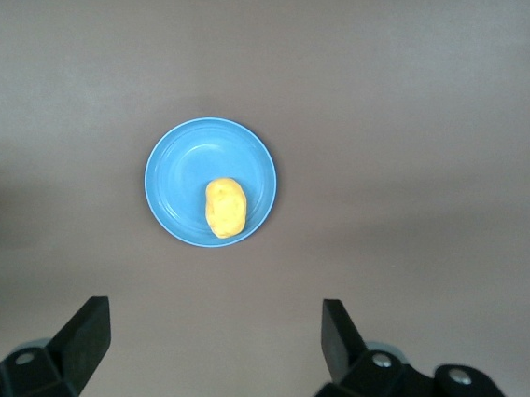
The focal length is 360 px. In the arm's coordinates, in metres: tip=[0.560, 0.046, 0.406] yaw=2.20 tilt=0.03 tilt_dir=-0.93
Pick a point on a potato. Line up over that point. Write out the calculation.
Potato: at (225, 196)
Going straight down, the gripper lands at: (240, 184)
Offset right in the image ≈ -0.021 m
Offset up in the image ≈ -0.014 m
Image right, in the arm's axes = (cos(yaw), sin(yaw)) = (cos(2.20), sin(2.20)) = (-0.589, 0.808)
Image up, in the arm's axes = (-sin(yaw), cos(yaw)) = (-0.808, -0.589)
Move = offset right · image right + offset up · image up = -0.021 · (-0.589, 0.808) + (-0.014) · (-0.808, -0.589) = (0.024, -0.009) m
Goal = tip + move = (0.560, 0.046) + (0.024, -0.009) = (0.584, 0.037) m
Length of the move = √(0.024² + (-0.009)²) = 0.026 m
Lined up to begin with (within 0.02 m)? 0.026 ≥ 0.02, so no
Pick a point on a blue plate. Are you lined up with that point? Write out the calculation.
Blue plate: at (202, 150)
Going straight down, the gripper lands at: (240, 184)
Offset right in the image ≈ -0.059 m
Offset up in the image ≈ 0.052 m
Image right, in the arm's axes = (cos(yaw), sin(yaw)) = (cos(2.20), sin(2.20)) = (-0.589, 0.808)
Image up, in the arm's axes = (-sin(yaw), cos(yaw)) = (-0.808, -0.589)
Move = offset right · image right + offset up · image up = -0.059 · (-0.589, 0.808) + 0.052 · (-0.808, -0.589) = (-0.007, -0.078) m
Goal = tip + move = (0.560, 0.046) + (-0.007, -0.078) = (0.553, -0.032) m
Length of the move = √((-0.007)² + (-0.078)²) = 0.078 m
Lined up (within 0.02 m)? 0.078 ≥ 0.02, so no
